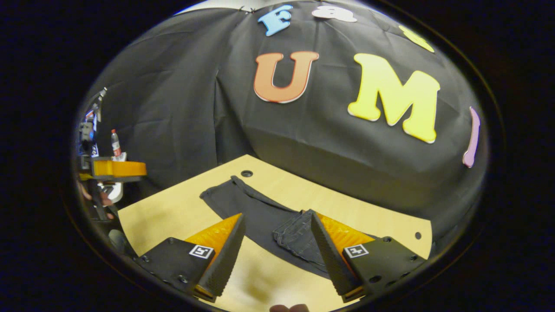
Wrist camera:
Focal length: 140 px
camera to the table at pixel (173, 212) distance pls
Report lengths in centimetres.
Maybe 32.1 cm.
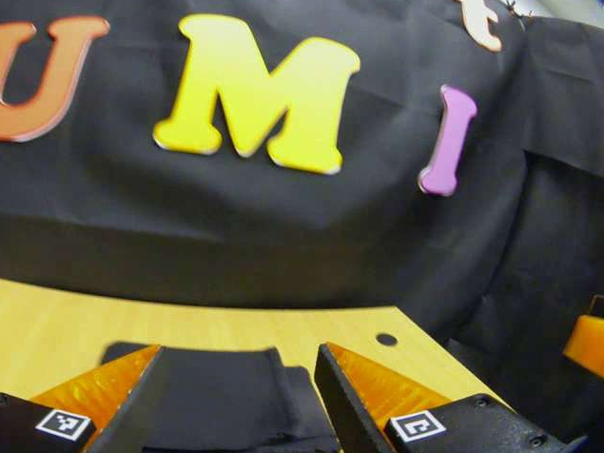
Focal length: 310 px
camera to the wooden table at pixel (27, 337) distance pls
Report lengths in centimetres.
Maybe 32.4 cm.
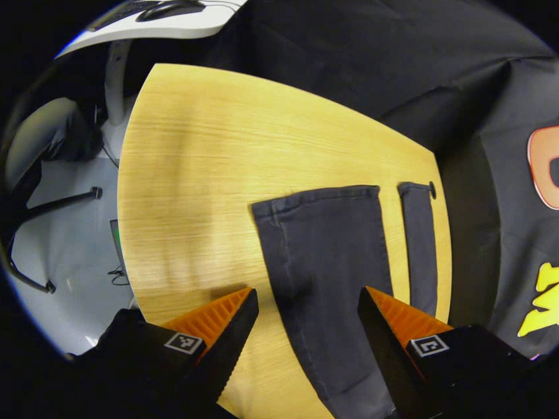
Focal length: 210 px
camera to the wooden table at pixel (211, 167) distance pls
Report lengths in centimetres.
Maybe 14.9 cm.
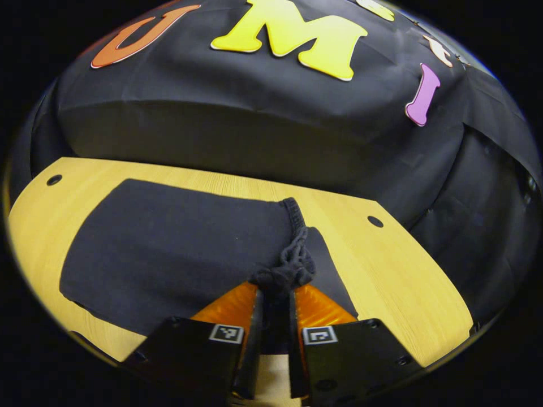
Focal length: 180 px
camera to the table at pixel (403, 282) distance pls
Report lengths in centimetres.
Maybe 25.1 cm.
